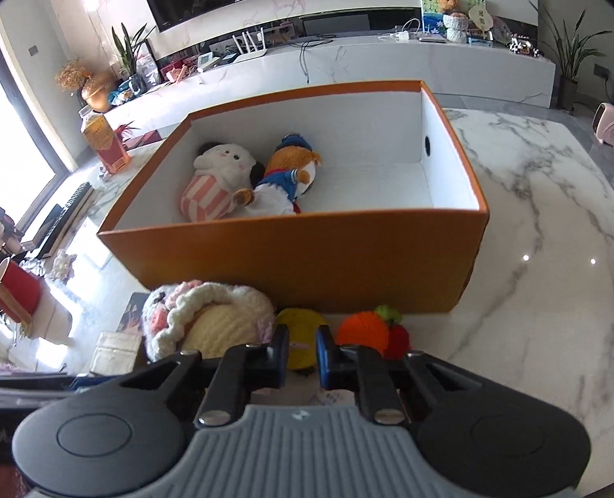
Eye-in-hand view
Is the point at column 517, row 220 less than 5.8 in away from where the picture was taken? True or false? False
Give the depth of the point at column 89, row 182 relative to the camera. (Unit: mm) Around 587 mm
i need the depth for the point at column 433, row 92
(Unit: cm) Around 135.8 cm
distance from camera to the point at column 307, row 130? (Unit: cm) Around 33.7 cm
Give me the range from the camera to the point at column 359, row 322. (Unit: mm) Around 197 mm
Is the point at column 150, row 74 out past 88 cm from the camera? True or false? True
